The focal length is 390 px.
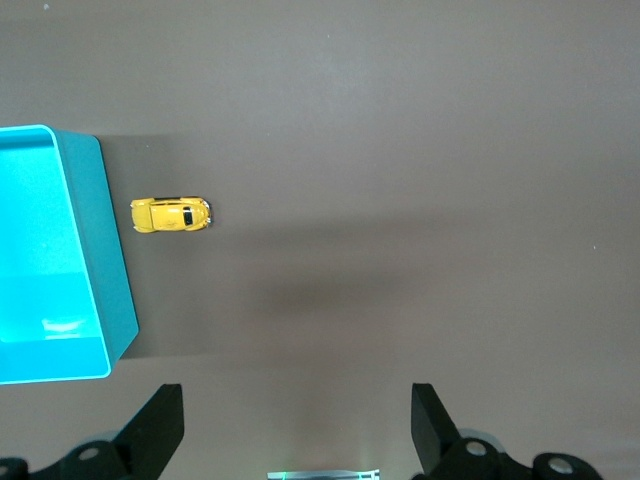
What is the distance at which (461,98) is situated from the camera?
19.99 inches

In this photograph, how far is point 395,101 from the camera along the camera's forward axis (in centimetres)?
51.0

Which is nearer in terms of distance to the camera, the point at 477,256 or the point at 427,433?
the point at 427,433

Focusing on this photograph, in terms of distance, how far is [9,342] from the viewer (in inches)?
23.95

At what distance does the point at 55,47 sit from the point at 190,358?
47.2 cm

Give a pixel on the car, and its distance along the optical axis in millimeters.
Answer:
(171, 214), 527 millimeters

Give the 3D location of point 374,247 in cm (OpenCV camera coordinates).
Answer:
(7.4, 0.5, 56.3)

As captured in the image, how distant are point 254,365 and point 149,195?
11.96 inches

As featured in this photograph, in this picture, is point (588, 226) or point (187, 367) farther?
point (187, 367)

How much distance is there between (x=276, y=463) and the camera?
2.185 ft

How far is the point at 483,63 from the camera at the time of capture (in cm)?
49.7

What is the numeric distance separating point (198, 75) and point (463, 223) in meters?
0.413

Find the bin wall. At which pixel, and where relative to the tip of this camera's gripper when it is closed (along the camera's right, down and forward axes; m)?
(110, 270), offset (-0.281, -0.026, 0.363)

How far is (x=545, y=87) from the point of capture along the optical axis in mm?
503

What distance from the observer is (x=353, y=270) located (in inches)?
22.53

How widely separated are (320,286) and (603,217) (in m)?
0.417

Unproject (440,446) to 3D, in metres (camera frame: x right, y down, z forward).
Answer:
(0.035, 0.060, 0.114)

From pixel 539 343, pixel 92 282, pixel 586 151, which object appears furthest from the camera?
pixel 539 343

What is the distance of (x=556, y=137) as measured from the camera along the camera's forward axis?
0.519 m
